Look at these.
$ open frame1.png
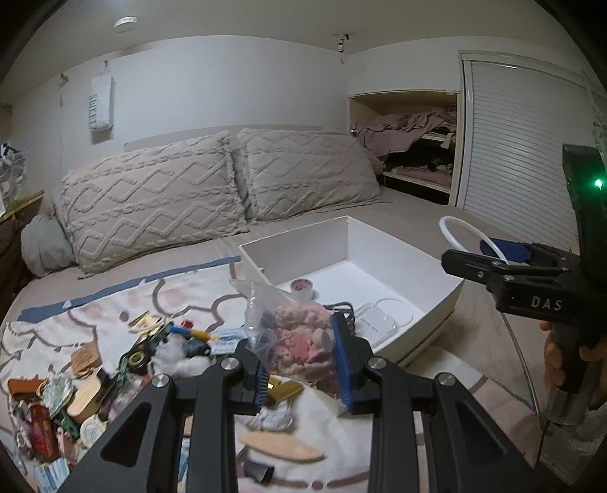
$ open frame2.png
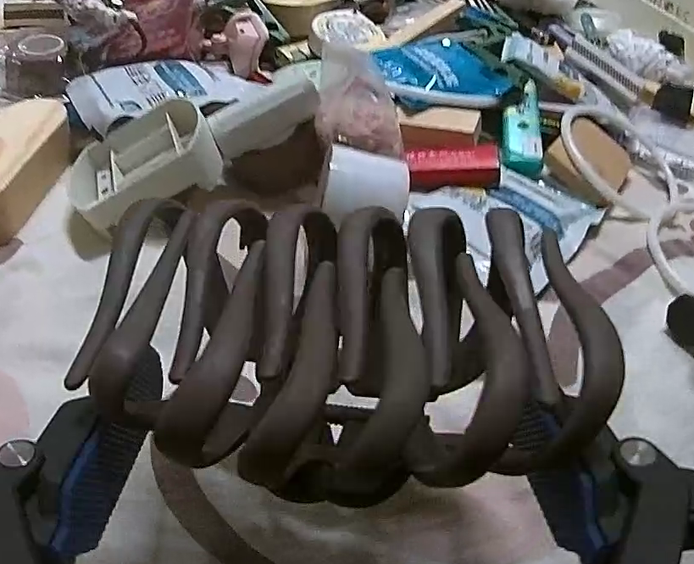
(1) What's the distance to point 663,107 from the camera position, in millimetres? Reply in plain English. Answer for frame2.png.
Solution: The camera is 305 millimeters from point 663,107.
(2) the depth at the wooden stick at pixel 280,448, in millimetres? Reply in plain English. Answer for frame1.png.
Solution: Maybe 197 millimeters.
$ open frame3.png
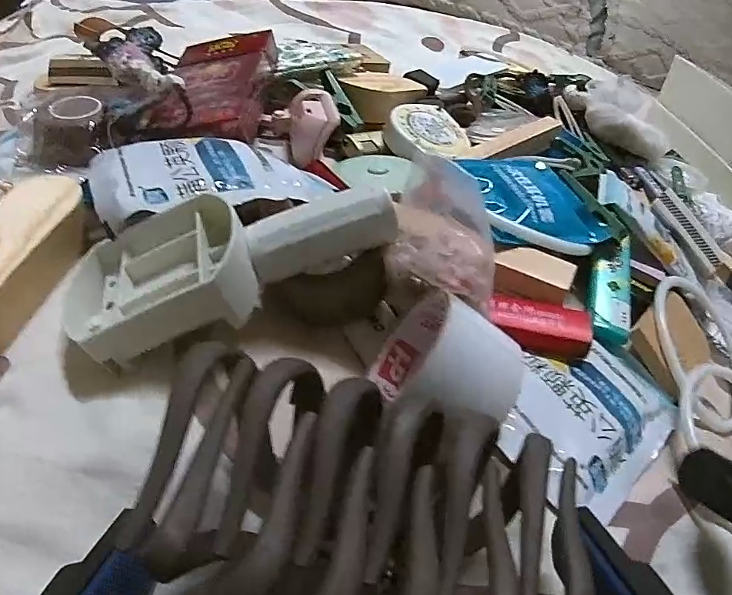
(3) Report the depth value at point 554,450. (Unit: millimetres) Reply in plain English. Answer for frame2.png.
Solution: It's roughly 77 millimeters from the lens.
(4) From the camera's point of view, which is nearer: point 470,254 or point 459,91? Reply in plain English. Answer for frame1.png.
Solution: Should be point 470,254.
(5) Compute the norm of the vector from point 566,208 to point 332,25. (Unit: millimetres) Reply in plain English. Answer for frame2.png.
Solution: 195 millimeters or so.
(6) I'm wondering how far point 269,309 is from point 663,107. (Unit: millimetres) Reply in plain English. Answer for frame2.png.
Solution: Looks like 346 millimeters.
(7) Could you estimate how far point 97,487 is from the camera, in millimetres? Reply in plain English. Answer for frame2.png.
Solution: 77 millimeters, roughly.
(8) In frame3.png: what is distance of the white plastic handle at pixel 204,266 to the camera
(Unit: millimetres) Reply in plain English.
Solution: About 133 millimeters.
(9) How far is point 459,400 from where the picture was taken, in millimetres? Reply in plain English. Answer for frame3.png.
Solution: Around 111 millimeters.
